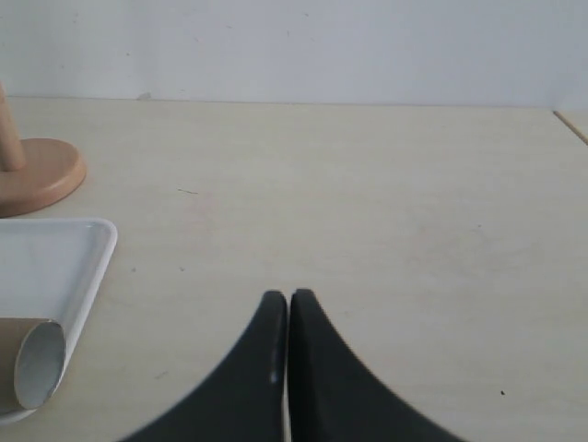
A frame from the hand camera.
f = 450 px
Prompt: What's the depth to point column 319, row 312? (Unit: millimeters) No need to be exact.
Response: 102

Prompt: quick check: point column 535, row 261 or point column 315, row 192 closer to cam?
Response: point column 535, row 261

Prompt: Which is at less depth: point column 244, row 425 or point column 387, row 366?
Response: point column 244, row 425

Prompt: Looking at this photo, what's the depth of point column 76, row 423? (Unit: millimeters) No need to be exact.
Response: 277

